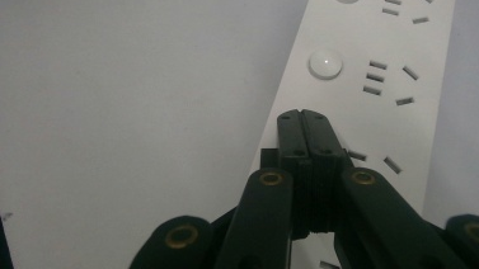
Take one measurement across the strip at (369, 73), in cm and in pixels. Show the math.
True span ≈ 6.7 cm
Endpoints: (290, 56), (440, 90)
Apparent span = √((440 − 290)² + (90 − 56)²) = 154 px
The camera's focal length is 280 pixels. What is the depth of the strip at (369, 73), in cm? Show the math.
Distance = focal length × true span / apparent span = 280 × 6.7 / 154 = 12.2 cm
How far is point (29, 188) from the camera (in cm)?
13.9
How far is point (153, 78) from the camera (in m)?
0.16
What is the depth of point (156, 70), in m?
0.16
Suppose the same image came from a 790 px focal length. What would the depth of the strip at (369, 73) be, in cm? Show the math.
Distance = focal length × true span / apparent span = 790 × 6.7 / 154 = 34.4 cm
